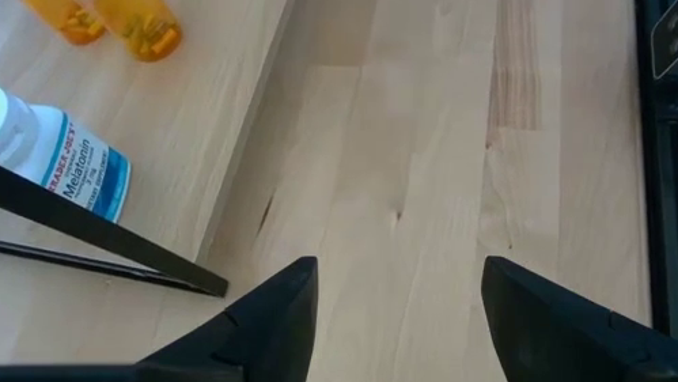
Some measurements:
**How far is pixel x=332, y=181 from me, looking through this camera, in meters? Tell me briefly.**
The camera sees pixel x=332, y=181 at a depth of 0.299 m.

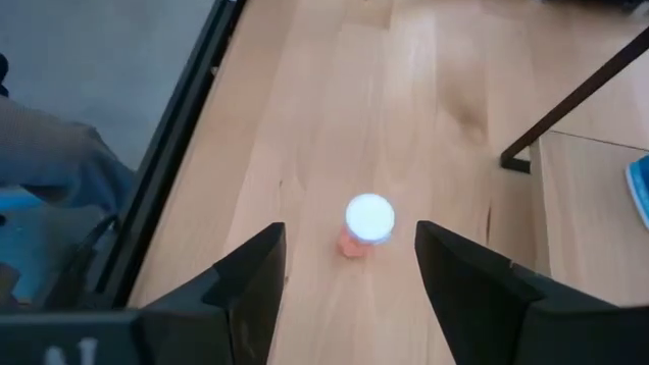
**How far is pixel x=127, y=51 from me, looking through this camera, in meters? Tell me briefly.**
The camera sees pixel x=127, y=51 at a depth of 1.254 m.

